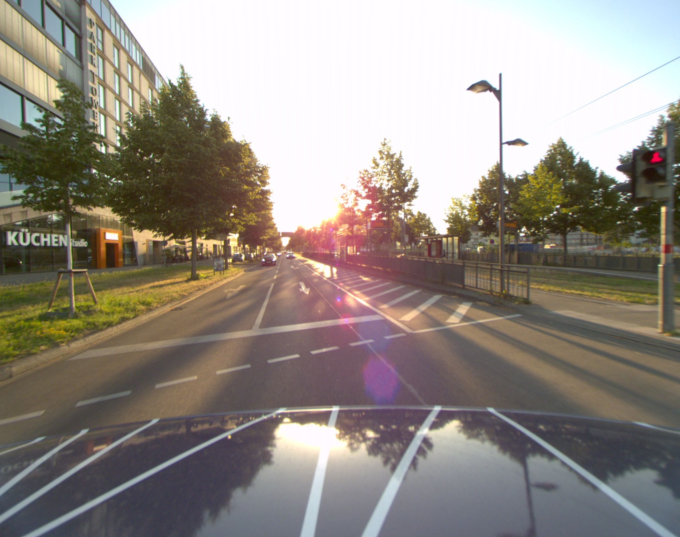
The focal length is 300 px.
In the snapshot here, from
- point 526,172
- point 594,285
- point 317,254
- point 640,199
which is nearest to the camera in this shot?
point 640,199

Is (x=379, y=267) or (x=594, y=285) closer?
(x=594, y=285)

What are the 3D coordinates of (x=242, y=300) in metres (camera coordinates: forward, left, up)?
(11.48, 3.72, -1.19)

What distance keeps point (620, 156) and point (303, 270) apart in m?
28.1

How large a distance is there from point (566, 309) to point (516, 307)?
123 centimetres

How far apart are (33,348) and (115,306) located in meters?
3.92

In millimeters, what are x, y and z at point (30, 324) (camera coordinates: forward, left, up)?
(6519, 6759, -1204)

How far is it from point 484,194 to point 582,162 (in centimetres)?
1227

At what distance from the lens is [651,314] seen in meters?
7.35

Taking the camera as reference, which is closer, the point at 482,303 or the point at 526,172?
the point at 482,303

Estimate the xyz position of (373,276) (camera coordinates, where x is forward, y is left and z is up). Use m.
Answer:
(18.59, -2.06, -0.45)

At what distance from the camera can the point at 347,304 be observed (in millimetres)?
9810

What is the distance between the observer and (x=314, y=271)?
2567 centimetres

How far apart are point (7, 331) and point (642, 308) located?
49.7ft

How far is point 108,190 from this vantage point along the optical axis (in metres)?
8.17

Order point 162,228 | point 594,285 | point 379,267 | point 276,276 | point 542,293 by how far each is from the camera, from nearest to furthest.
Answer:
point 542,293
point 594,285
point 162,228
point 379,267
point 276,276

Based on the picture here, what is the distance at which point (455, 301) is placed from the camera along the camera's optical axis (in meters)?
9.51

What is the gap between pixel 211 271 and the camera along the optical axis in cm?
2527

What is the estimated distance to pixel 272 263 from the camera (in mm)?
36625

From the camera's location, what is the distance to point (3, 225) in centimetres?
1967

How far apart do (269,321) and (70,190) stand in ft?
18.7

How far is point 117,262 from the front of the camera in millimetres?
32208

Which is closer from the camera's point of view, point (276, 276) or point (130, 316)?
point (130, 316)
